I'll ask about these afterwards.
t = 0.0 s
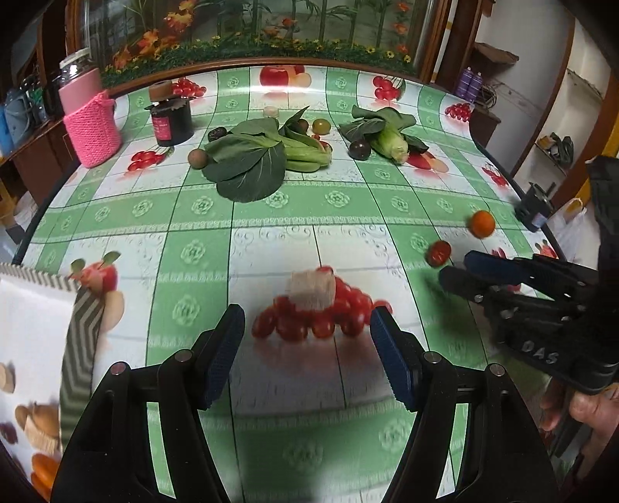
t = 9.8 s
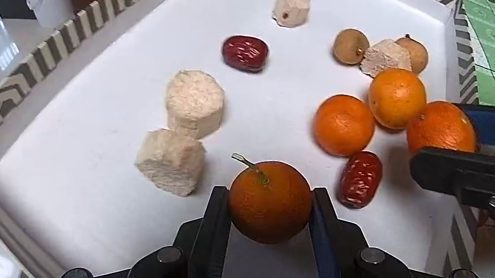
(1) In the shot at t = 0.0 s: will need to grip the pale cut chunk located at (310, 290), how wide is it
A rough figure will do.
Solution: about 3 centimeters
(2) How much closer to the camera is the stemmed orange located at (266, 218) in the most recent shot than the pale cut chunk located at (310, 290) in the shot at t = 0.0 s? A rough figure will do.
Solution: 4 centimeters
